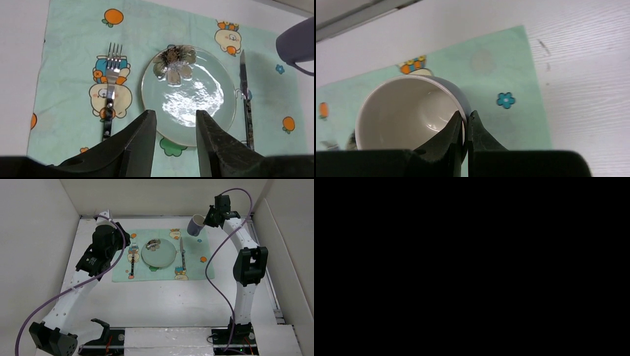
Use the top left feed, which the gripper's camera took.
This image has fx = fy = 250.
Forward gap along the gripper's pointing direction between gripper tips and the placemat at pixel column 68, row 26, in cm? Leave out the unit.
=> 27.2
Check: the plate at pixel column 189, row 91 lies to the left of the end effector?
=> No
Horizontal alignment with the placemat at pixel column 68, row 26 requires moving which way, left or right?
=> left
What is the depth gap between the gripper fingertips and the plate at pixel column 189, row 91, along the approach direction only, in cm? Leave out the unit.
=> 21.9
